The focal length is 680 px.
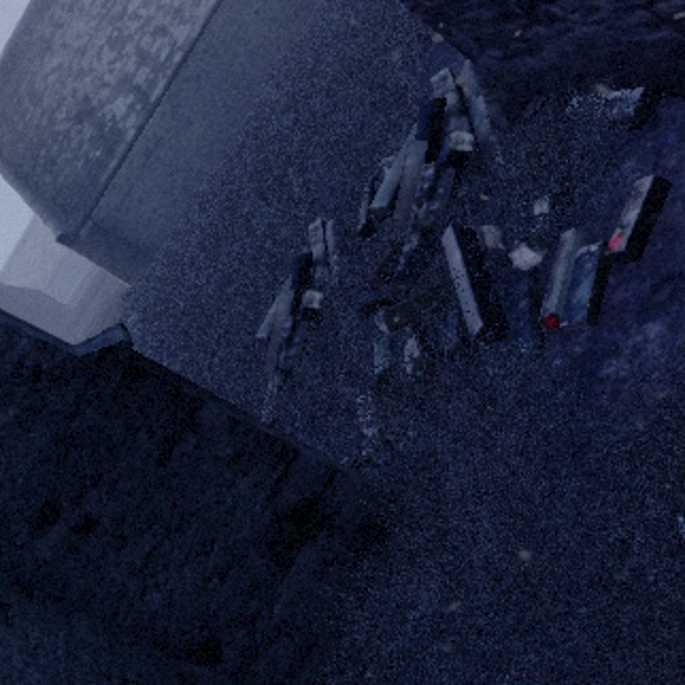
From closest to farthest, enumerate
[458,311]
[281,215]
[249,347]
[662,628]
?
[662,628], [458,311], [249,347], [281,215]

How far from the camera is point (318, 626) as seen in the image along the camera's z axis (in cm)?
378

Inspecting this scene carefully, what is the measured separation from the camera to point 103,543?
10.7ft

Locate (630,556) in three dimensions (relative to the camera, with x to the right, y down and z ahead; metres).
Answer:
(1.03, 0.79, 2.72)

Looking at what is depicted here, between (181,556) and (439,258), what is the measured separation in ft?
9.62

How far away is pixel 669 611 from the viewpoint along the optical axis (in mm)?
2453

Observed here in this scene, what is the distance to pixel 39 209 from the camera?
23683mm

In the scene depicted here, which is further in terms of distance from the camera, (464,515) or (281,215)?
(281,215)

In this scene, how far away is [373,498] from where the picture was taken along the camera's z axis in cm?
388

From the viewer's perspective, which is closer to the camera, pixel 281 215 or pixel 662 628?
pixel 662 628

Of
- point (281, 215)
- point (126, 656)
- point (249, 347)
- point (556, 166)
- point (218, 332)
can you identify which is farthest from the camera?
point (281, 215)

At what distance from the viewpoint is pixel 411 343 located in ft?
15.7

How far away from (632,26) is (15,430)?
13.2ft

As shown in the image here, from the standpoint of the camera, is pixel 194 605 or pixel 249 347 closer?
pixel 194 605

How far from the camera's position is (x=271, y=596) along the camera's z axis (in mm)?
3653

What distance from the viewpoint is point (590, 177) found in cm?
479

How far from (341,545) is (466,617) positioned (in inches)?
33.2

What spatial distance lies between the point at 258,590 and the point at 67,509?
1.12 meters

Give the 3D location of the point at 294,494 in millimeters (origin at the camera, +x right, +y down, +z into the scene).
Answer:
(-284, 823, 3672)

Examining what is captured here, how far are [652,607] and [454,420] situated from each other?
5.92 ft

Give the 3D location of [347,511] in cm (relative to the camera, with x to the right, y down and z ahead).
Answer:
(0, 94, 381)

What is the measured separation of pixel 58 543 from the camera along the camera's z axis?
316cm

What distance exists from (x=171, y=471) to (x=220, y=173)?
50.5 ft
